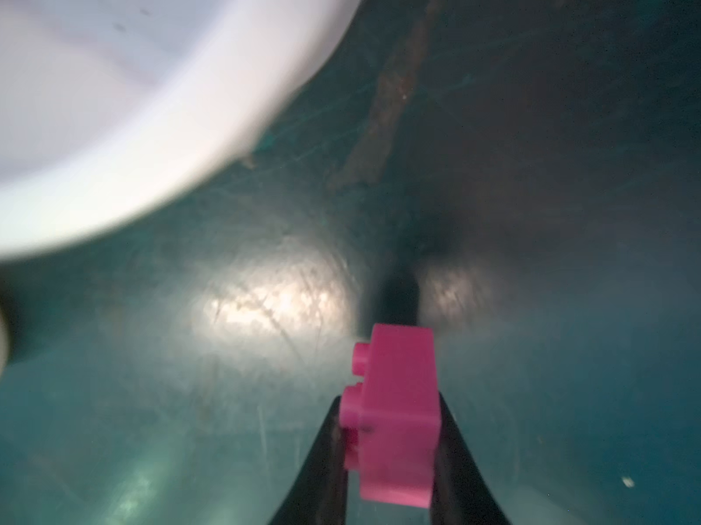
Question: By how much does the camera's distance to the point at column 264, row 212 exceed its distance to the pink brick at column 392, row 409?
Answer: Close to 25 mm.

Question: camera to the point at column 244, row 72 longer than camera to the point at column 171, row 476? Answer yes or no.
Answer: No

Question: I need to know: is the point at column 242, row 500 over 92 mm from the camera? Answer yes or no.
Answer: Yes

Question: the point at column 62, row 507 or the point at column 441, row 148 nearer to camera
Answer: Going with the point at column 441, row 148.

